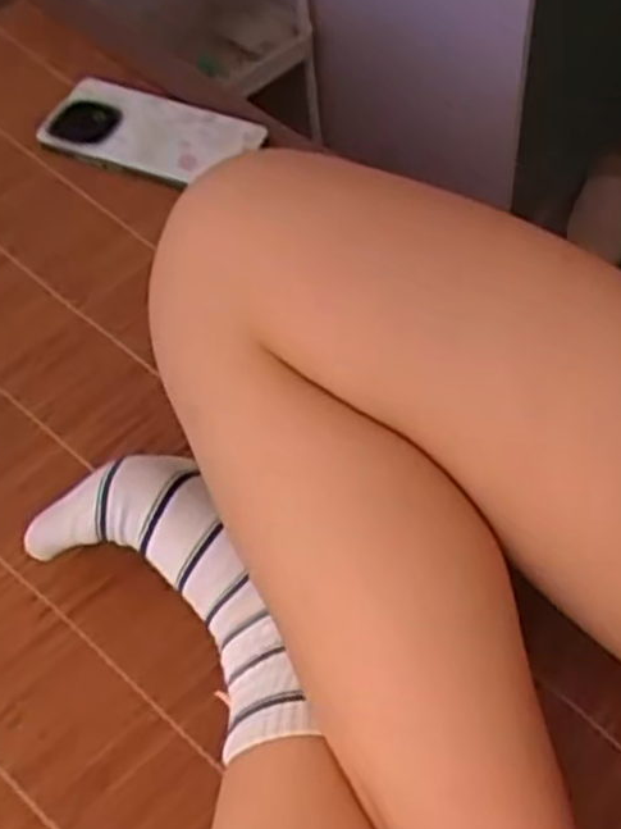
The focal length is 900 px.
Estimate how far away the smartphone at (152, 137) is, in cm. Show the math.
Edge pixels: (68, 94), (259, 148)
Physical size across the view ≈ 15.3 cm
Size in pixels = √((259 − 68)² + (148 − 94)²) = 198 px
Distance = focal length × physical size ÷ size in pixels = 900 × 15.3 ÷ 198 = 69.5 cm
